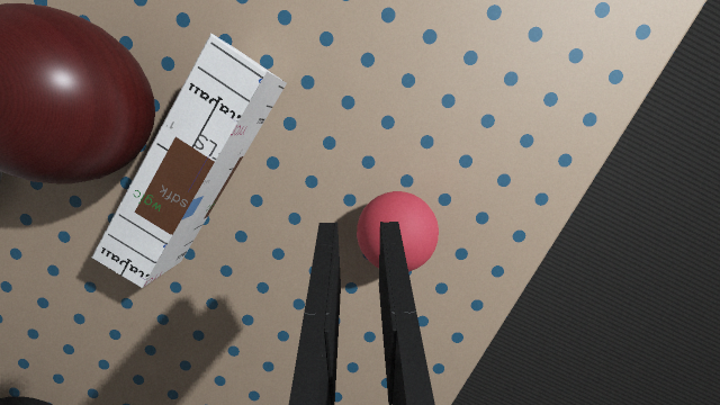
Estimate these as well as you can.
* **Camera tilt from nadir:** 11°
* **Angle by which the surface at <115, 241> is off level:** 0°
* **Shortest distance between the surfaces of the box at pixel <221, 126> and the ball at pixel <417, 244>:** 0.07 m
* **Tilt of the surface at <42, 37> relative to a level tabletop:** 50°
